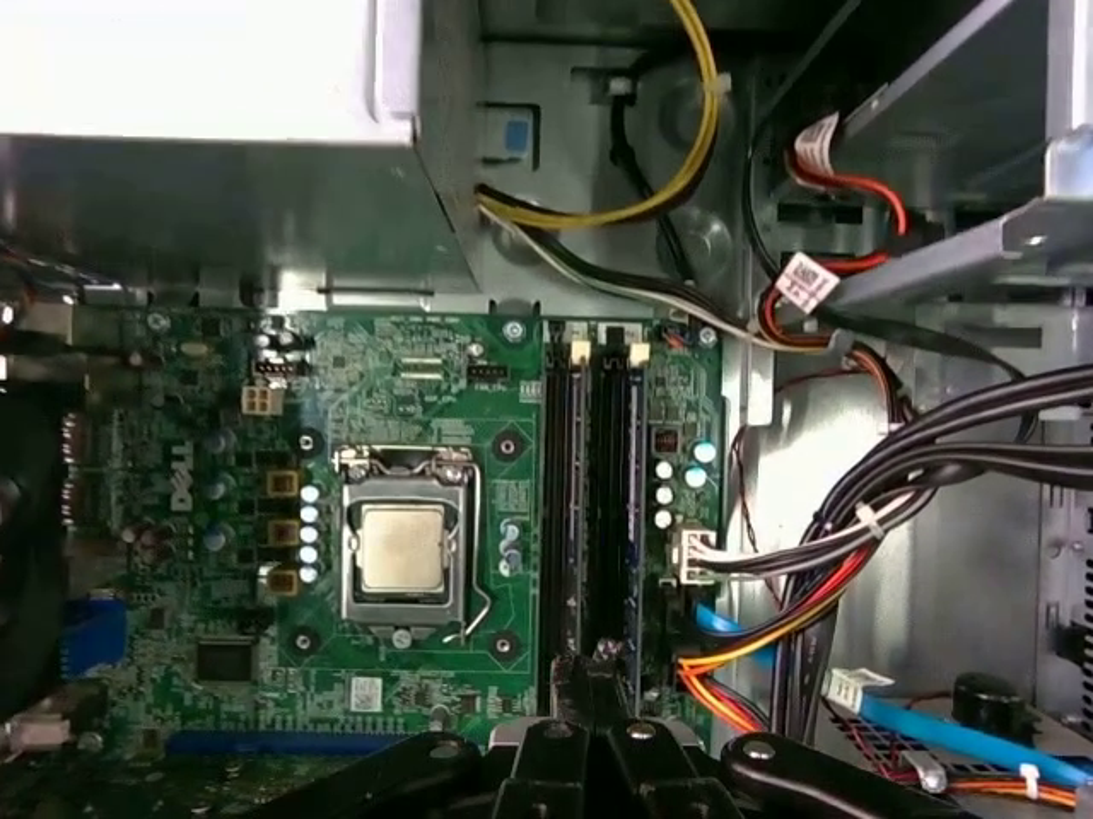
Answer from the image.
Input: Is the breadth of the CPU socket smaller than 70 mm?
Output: yep
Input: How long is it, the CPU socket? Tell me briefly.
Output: I'd say 66 mm.
